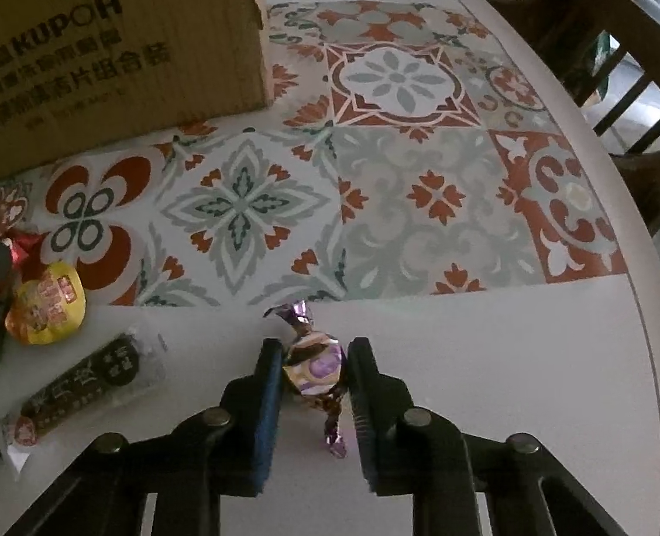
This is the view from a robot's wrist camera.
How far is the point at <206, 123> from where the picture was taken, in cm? ~18 centimetres
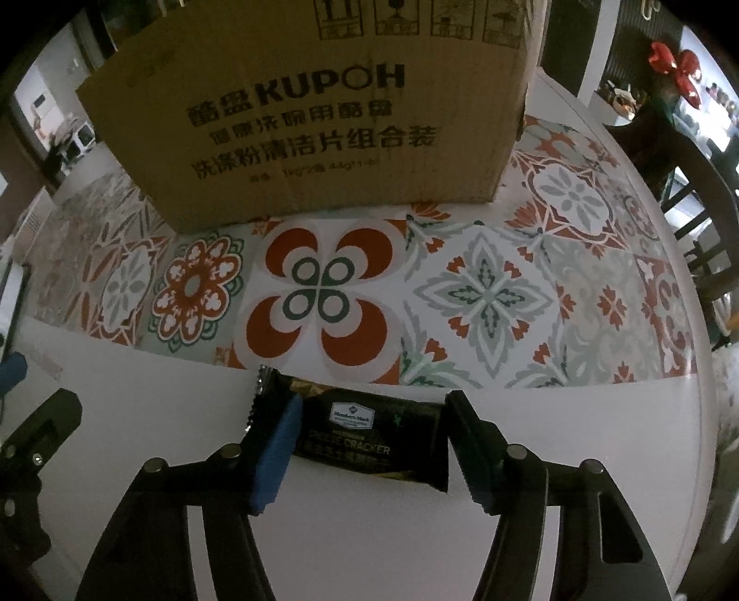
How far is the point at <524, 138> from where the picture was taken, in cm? ~20 centimetres
